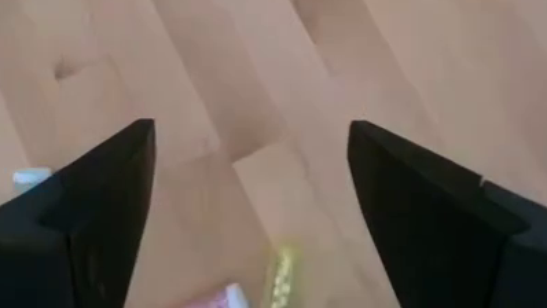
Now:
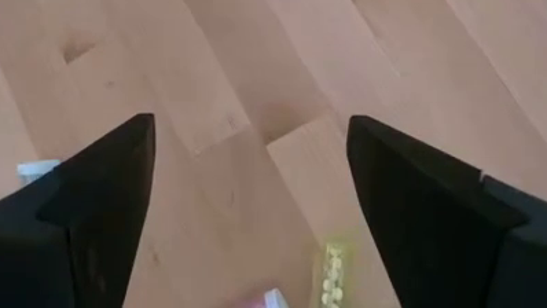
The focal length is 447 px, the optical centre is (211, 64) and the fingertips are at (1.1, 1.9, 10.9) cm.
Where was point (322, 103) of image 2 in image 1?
[281, 129]
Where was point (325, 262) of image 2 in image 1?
[278, 263]
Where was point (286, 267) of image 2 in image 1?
[245, 266]
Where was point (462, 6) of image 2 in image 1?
[401, 49]
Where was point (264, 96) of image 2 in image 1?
[233, 120]
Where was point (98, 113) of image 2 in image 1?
[86, 128]
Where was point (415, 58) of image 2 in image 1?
[360, 92]
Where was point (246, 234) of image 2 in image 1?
[213, 238]
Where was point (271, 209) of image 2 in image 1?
[234, 218]
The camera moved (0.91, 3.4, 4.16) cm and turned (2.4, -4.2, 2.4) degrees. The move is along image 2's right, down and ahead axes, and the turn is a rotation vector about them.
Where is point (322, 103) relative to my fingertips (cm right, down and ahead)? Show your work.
Same point in image 1: (281, 129)
Lens distortion: small
With the camera's turn undone = (281, 129) rotated by (-2.4, 4.2, -2.4) degrees = (319, 146)
Shift in y = 146 - 103 = 43 px
Pixels from centre = 146 - 64 = 82 px
Depth = (focal length * move down - pixels from centre * move ahead) / shift = (447 * 3.4 - 82 * 4.16) / 43 = (1519.8 - 341.12) / 43 = 1178.68 / 43 = 27.4 cm
Right of the camera = (x - centre x) * depth / focal length = (322 - 211) * 27.4 / 447 = 6.8 cm
Down from the camera = (y - centre y) * depth / focal length = (103 - 64) * 27.4 / 447 = 2.4 cm
From the fingertips = (right, down, depth) - fingertips = (6.8, 2.4, 27.4) - (1.1, 1.9, 10.9) = (5.7, 0.5, 16.5) cm
Is that point where the fingertips would close? no
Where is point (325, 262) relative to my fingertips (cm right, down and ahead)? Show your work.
Same point in image 1: (278, 263)
Lens distortion: small
With the camera's turn undone = (278, 263) rotated by (-2.4, 4.2, -2.4) degrees = (323, 285)
Shift in y = 285 - 262 = 23 px
Pixels from centre = 285 - 64 = 221 px
Depth = (focal length * move down - pixels from centre * move ahead) / shift = (447 * 3.4 - 221 * 4.16) / 23 = (1519.8 - 919.36) / 23 = 600.44 / 23 = 26.1 cm
Right of the camera = (x - centre x) * depth / focal length = (325 - 211) * 26.1 / 447 = 6.7 cm
Down from the camera = (y - centre y) * depth / focal length = (262 - 64) * 26.1 / 447 = 11.6 cm
From the fingertips = (right, down, depth) - fingertips = (6.7, 11.6, 26.1) - (1.1, 1.9, 10.9) = (5.6, 9.7, 15.2) cm
Is that point where the fingertips would close? no
